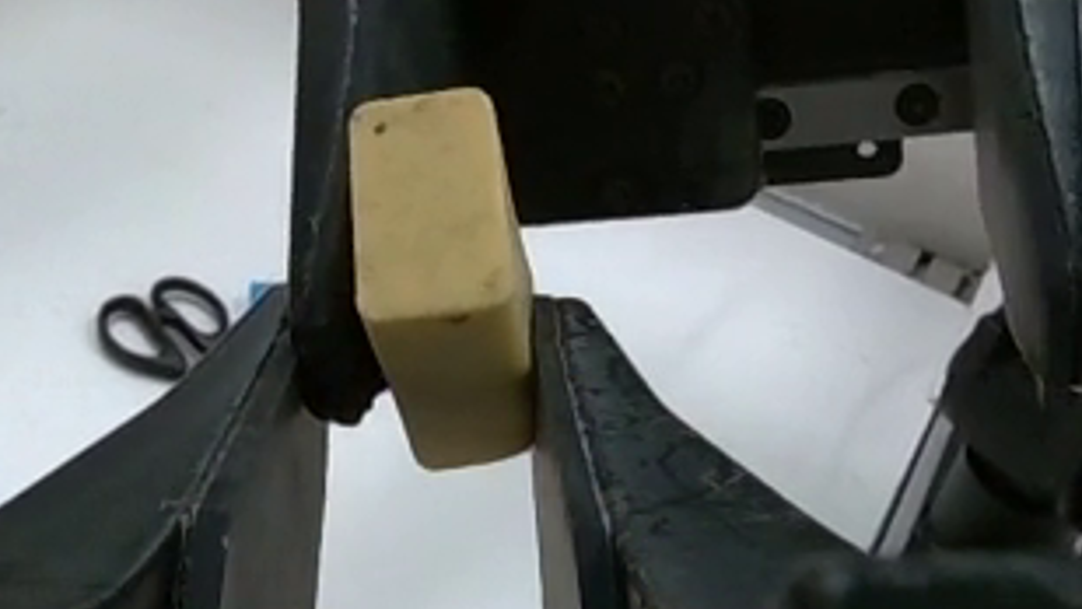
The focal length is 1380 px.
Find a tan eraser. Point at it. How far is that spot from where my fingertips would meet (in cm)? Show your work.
Where the fingertips would meet: at (436, 320), depth ≈ 14.9 cm
Tan eraser: at (446, 288), depth ≈ 10.8 cm
Ahead = object depth - fingertip depth = 10.8 - 14.9 = -4.1 cm
Right of the fingertips ≈ 0.2 cm
Down from the fingertips ≈ -0.7 cm
Total distance = sqrt(ahead^2 + right^2 + down^2) = sqrt((-4.1)^2 + 0.2^2 + (-0.7)^2) = 4.2 cm
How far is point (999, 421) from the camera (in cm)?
57.2
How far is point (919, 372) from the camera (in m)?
0.780
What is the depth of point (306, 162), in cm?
13.5
